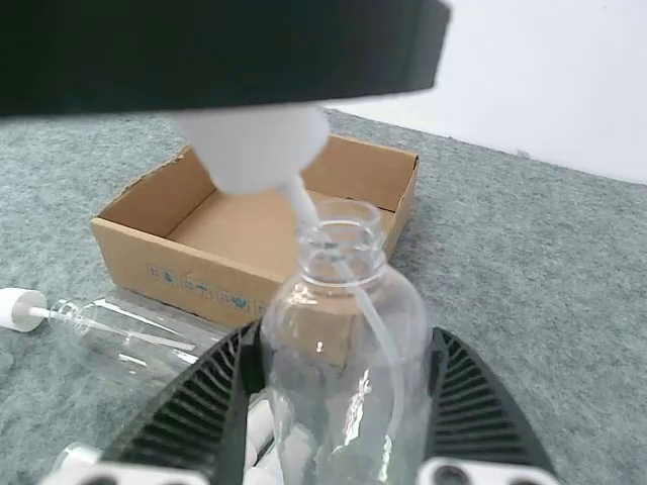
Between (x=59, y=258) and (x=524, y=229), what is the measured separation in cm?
31.9

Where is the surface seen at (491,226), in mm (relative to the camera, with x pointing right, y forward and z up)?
(123, 328, 10)

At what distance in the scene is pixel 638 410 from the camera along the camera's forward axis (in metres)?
0.23

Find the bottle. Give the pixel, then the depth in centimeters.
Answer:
[344,384], 11.0 centimeters

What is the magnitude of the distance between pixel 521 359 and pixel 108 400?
0.707 feet

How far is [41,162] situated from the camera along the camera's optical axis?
15.58 inches

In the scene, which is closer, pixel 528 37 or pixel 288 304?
pixel 288 304

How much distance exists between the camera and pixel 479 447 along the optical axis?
82 mm

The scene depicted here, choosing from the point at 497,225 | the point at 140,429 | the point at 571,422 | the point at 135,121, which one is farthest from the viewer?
the point at 135,121

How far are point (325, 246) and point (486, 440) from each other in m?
0.05

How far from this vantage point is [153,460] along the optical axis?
82mm

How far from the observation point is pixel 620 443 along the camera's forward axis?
0.21 metres

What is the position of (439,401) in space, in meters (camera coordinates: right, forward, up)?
(0.025, 0.096, -0.034)

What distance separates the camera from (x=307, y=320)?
109 millimetres

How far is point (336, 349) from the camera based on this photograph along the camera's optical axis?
0.353 ft

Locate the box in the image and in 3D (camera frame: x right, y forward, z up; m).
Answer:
(264,223), at (-0.041, 0.341, 0.012)

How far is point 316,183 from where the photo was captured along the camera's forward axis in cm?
36.5

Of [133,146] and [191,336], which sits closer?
[191,336]

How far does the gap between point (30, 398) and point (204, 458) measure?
19.6 centimetres
